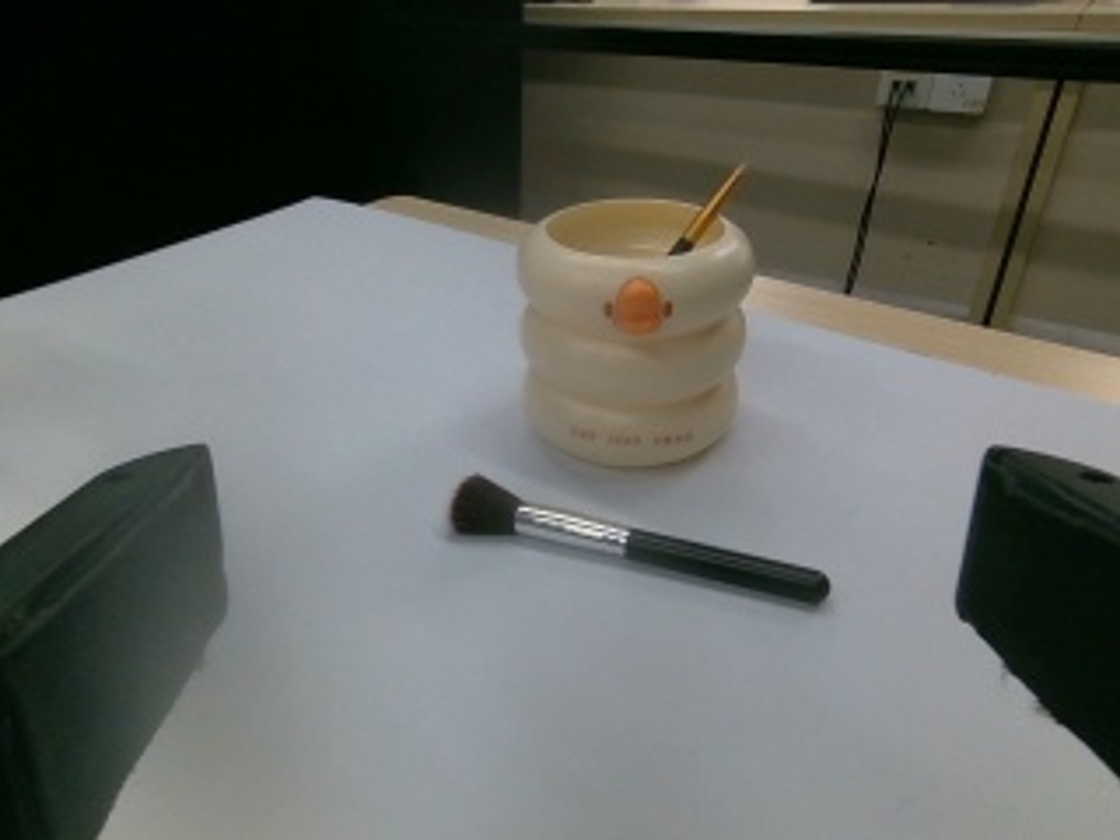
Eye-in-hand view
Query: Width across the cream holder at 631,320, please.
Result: Roughly 9.7 cm.
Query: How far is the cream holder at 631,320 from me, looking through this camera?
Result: Roughly 29.5 cm.
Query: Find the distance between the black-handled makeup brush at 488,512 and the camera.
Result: Roughly 30.9 cm.
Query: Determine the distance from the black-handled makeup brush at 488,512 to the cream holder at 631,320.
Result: Roughly 9.6 cm.
